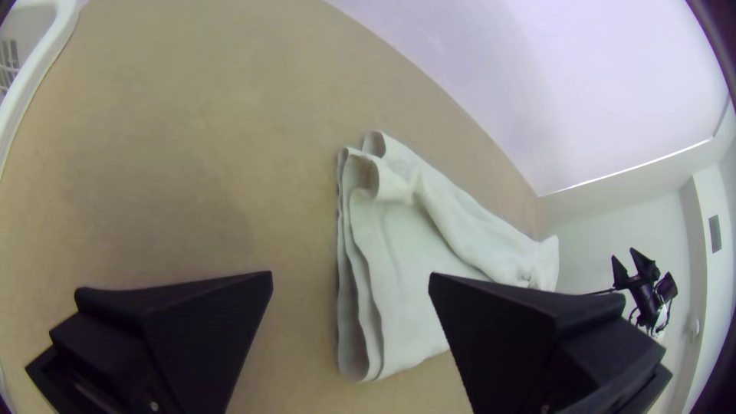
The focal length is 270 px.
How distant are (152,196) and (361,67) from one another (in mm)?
212

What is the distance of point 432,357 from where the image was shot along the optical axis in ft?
0.658

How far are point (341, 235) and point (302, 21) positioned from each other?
192mm

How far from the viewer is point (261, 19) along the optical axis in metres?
0.162

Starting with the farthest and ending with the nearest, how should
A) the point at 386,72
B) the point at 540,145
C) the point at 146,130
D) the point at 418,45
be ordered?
the point at 540,145
the point at 418,45
the point at 386,72
the point at 146,130

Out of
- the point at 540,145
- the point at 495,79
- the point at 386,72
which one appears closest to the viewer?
the point at 386,72

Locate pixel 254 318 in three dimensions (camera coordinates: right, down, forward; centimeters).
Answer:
(-3.5, 4.0, 8.9)

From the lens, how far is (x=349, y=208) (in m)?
0.172

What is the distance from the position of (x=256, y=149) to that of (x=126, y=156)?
75 millimetres

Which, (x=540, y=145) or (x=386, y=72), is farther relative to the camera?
(x=540, y=145)

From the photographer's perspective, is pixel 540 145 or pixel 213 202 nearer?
pixel 213 202

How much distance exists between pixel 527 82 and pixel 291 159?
1.852 ft

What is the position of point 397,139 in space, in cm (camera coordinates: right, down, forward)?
(4.4, -6.7, 23.5)

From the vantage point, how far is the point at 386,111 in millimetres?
237

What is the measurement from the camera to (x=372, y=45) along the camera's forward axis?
0.254m

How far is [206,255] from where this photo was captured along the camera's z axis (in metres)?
0.112

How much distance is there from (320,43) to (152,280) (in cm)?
21.8

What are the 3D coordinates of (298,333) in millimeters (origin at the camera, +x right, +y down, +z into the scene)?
(-28, 66, 133)

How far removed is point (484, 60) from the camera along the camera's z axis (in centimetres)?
39.2

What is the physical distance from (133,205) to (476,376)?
0.503 ft

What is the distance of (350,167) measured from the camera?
17.9 cm

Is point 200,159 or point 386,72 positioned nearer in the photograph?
point 200,159

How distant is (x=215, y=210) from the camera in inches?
4.72
